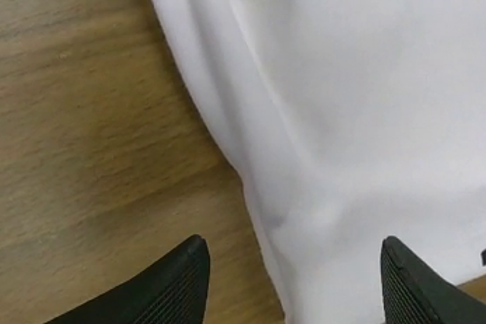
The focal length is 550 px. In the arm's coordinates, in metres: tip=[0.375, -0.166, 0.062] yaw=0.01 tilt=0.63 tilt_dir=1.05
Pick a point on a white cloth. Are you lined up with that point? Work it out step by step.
White cloth: at (430, 31)
Spot straight below the gripper: (267, 213)
Error right in the picture ≈ 0.057 m
Error up in the picture ≈ 0.052 m
Picture right, in the arm's axes = (cos(yaw), sin(yaw)) = (cos(0.01), sin(0.01)) = (1.000, 0.010)
Picture up, in the arm's axes = (-sin(yaw), cos(yaw)) = (-0.010, 1.000)
Move = error right × picture right + error up × picture up = 0.057 × (1.000, 0.010) + 0.052 × (-0.010, 1.000) = (0.056, 0.053) m
New position = tip + move = (0.375, -0.166) + (0.056, 0.053) = (0.431, -0.113) m
Length of the move = √(0.056² + 0.053²) = 0.077 m
Lined up (within 0.02 m)? 0.077 ≥ 0.02, so no
